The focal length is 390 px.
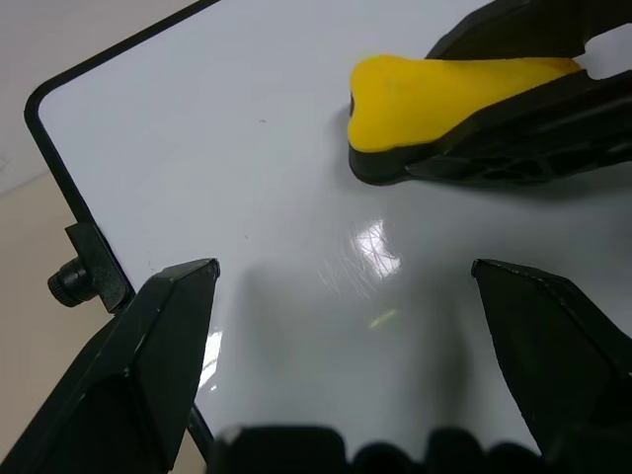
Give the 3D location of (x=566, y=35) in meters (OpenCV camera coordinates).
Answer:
(0.070, -0.057, 0.108)

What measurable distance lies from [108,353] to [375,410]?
0.072m

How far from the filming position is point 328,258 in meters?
0.122

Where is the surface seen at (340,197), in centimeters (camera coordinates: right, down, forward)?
(0.8, -1.3, 12.7)

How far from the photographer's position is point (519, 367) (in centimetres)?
8.2

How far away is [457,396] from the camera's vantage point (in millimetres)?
104

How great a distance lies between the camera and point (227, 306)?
11.8cm

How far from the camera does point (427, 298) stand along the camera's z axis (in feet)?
0.377

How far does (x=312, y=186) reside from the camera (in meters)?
0.129

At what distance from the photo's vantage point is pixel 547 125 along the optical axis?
3.46 inches

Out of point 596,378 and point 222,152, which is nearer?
point 596,378

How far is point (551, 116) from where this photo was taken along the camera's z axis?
0.285 feet

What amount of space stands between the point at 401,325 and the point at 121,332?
0.248ft

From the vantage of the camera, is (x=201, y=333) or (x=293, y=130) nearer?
(x=201, y=333)

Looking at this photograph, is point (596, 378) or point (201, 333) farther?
point (201, 333)

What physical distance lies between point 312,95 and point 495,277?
8.8 cm

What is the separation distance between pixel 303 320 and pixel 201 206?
50 mm

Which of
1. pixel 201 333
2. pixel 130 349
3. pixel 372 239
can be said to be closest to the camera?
pixel 130 349

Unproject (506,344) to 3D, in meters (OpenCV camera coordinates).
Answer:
(0.043, 0.024, 0.088)

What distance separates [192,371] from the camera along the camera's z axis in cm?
8.2

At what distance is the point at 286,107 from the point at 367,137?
3.8cm

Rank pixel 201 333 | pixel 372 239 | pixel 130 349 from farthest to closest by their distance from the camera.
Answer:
1. pixel 372 239
2. pixel 201 333
3. pixel 130 349
